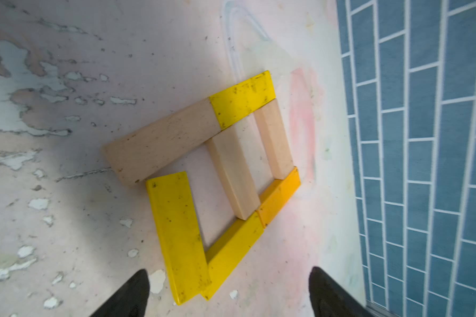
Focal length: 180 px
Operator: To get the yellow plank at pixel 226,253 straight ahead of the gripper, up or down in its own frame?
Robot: down
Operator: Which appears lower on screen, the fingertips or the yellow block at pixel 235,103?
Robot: the fingertips
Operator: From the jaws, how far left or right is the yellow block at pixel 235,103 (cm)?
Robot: right by 0.6
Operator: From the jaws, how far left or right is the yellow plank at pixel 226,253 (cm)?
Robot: left by 0.2
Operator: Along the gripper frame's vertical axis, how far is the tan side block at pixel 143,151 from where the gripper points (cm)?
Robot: up by 4.1
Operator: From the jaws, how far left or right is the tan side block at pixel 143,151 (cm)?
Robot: left by 6.1
